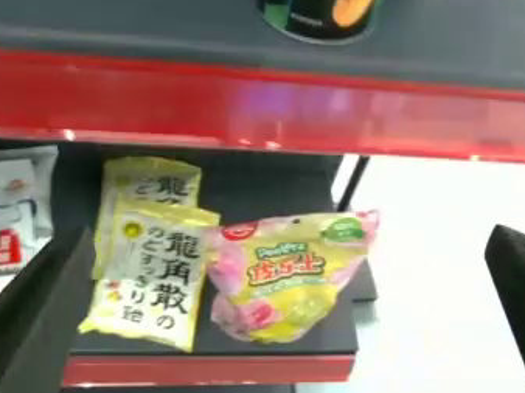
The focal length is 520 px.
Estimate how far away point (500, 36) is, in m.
0.291
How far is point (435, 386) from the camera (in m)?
1.198
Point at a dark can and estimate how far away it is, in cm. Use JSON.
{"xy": [320, 11], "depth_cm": 24.7}
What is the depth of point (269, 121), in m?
0.265
